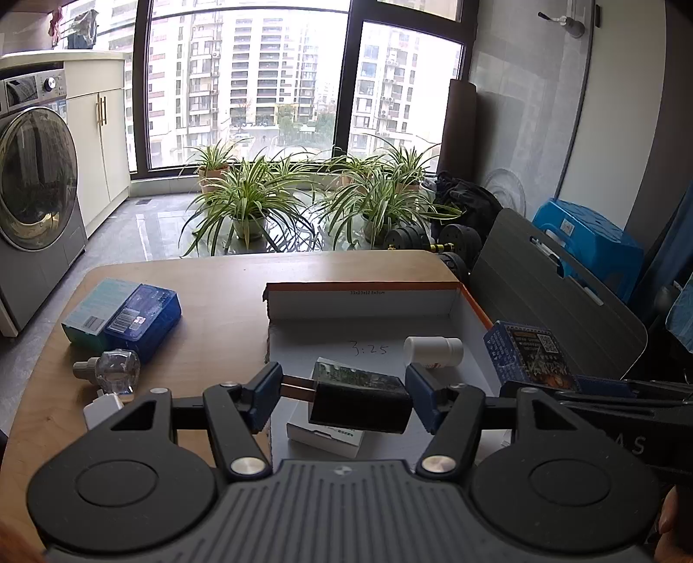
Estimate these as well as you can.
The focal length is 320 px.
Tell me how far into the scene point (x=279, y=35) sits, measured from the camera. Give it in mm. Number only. 1290
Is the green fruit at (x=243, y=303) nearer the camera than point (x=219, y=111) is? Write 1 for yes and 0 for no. not in this picture
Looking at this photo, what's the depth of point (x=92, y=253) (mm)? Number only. 1077
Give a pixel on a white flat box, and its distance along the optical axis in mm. (x=325, y=438), 224 mm
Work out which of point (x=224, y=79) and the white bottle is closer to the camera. white bottle
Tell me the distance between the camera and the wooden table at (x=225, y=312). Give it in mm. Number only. 360
